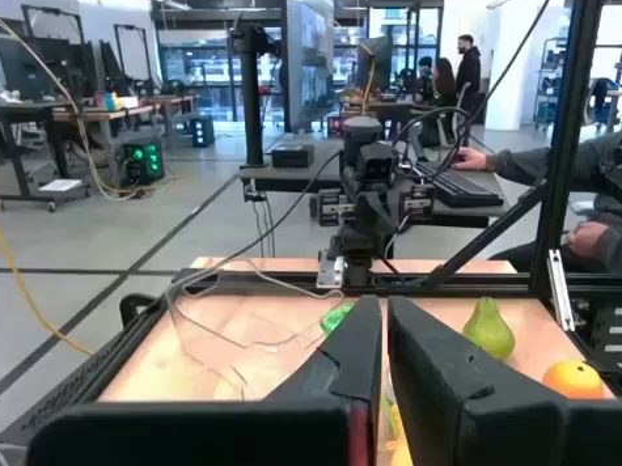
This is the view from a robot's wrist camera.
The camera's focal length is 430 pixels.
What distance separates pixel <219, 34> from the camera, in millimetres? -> 4986mm
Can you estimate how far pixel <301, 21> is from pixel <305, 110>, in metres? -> 0.235m
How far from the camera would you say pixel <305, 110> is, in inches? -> 49.1in
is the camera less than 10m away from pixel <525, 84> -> yes
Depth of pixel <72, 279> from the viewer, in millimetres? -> 2663mm
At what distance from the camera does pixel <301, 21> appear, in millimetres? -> 1147mm
